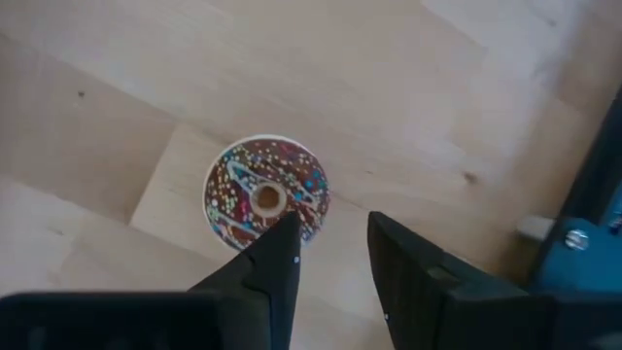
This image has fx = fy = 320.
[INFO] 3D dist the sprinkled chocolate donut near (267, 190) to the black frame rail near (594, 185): 0.176 metres.
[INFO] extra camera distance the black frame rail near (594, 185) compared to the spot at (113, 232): 0.038 metres.
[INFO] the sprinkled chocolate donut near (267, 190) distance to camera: 0.129 metres.
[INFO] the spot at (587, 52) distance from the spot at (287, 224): 0.199 metres.
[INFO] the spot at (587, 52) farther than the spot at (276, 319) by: 0.109 metres.
